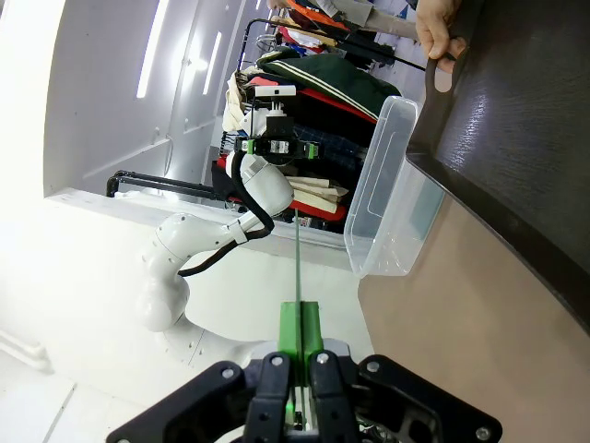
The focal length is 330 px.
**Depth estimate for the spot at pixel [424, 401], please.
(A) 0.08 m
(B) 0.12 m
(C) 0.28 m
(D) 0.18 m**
(A)

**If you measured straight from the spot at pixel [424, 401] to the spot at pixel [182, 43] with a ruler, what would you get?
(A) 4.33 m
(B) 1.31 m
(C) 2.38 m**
(A)

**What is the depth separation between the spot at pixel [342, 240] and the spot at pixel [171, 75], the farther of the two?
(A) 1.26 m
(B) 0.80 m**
(A)

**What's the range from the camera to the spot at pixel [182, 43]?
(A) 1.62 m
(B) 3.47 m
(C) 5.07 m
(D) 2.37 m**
(B)

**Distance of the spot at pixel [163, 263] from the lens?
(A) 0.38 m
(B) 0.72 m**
(B)

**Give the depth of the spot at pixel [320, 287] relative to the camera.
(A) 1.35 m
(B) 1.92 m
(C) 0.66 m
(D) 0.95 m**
(B)

